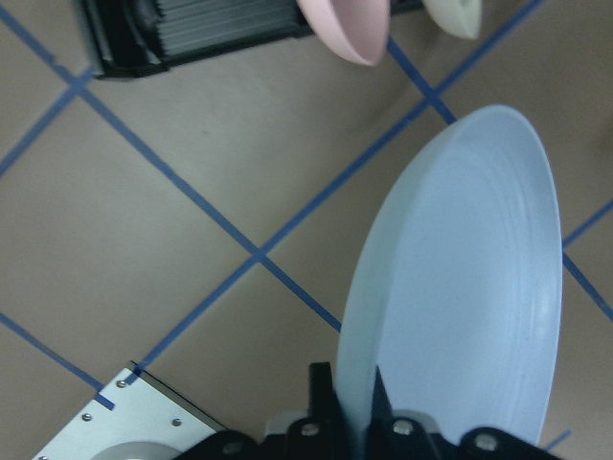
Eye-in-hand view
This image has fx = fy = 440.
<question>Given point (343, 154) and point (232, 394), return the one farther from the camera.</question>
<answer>point (232, 394)</answer>
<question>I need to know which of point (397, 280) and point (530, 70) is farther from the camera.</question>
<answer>point (530, 70)</answer>
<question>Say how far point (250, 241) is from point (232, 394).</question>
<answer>19.1 cm</answer>
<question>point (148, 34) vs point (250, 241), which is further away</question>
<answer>point (250, 241)</answer>
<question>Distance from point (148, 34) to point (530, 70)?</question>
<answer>35.9 cm</answer>
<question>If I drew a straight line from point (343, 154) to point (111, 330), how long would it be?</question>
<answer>30.9 cm</answer>
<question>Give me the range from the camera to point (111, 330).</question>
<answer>47.9 cm</answer>
